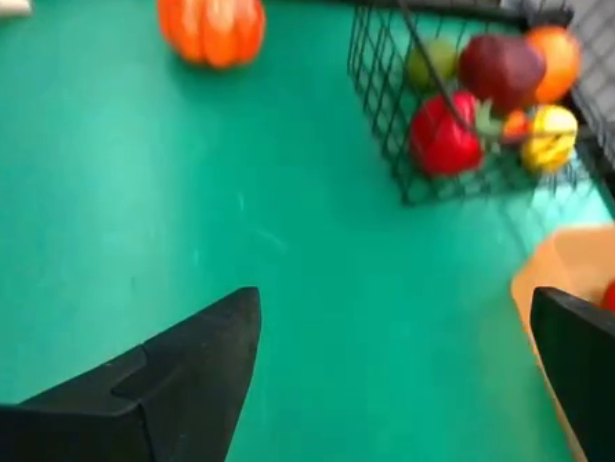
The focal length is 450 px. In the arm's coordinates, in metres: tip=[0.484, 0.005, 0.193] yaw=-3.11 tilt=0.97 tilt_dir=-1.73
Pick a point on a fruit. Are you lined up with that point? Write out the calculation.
Fruit: at (500, 64)
Where the gripper would land if it went straight down: (296, 438)
Offset right in the image ≈ 0.139 m
Offset up in the image ≈ 0.292 m
Image right, in the arm's axes = (cos(yaw), sin(yaw)) = (cos(-3.11), sin(-3.11)) = (-1.000, -0.032)
Image up, in the arm's axes = (-sin(yaw), cos(yaw)) = (0.032, -1.000)
Move = offset right × image right + offset up × image up = 0.139 × (-1.000, -0.032) + 0.292 × (0.032, -1.000) = (-0.130, -0.296) m
Goal = tip + move = (0.484, 0.005) + (-0.130, -0.296) = (0.354, -0.291) m
Length of the move = √((-0.130)² + (-0.296)²) = 0.323 m
Lined up (within 0.02 m)? 0.323 ≥ 0.02, so no
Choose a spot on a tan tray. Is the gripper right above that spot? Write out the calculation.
Tan tray: at (583, 256)
Where the gripper would land if it went straight down: (296, 438)
Offset right in the image ≈ 0.220 m
Offset up in the image ≈ 0.143 m
Image right, in the arm's axes = (cos(yaw), sin(yaw)) = (cos(-3.11), sin(-3.11)) = (-1.000, -0.032)
Image up, in the arm's axes = (-sin(yaw), cos(yaw)) = (0.032, -1.000)
Move = offset right × image right + offset up × image up = 0.220 × (-1.000, -0.032) + 0.143 × (0.032, -1.000) = (-0.215, -0.150) m
Goal = tip + move = (0.484, 0.005) + (-0.215, -0.150) = (0.269, -0.145) m
Length of the move = √((-0.215)² + (-0.150)²) = 0.262 m
Lined up (within 0.02 m)? 0.262 ≥ 0.02, so no
